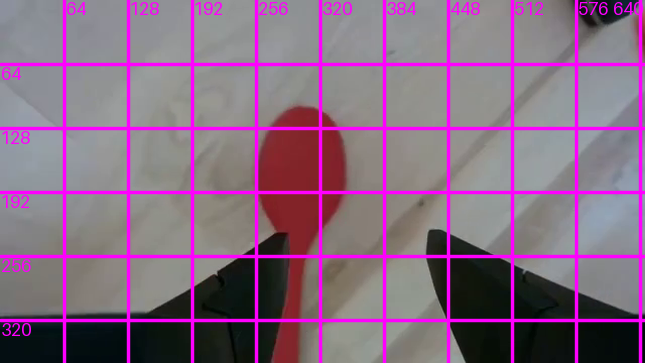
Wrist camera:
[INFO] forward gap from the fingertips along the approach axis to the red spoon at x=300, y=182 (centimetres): 5
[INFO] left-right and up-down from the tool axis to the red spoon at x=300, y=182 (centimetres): 2 left, 0 up
